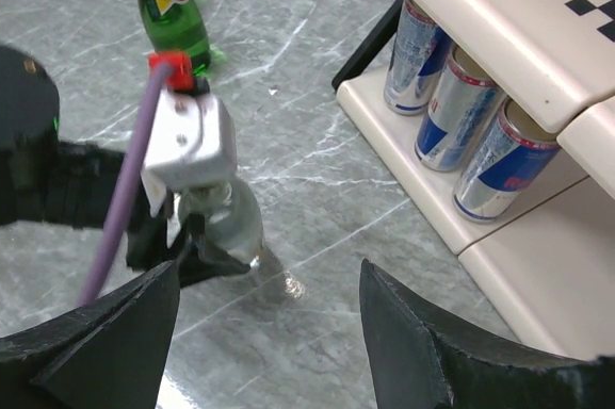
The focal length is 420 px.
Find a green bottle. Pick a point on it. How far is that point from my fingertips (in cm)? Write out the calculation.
Where the fingertips would meet: pixel (266, 271), depth ≈ 14.9 cm
Green bottle: pixel (171, 16), depth ≈ 45.8 cm
Forward = object depth - fingertip depth = 45.8 - 14.9 = 30.9 cm
Right of the fingertips ≈ -11.7 cm
Down from the fingertips ≈ -24.2 cm
Distance = sqrt(forward^2 + right^2 + down^2) = sqrt(30.9^2 + (-11.7)^2 + (-24.2)^2) = 41.0 cm
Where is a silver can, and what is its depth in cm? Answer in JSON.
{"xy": [421, 43], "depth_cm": 36.7}
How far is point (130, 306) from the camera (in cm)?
10.3
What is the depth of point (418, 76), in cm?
40.3
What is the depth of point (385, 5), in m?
0.559
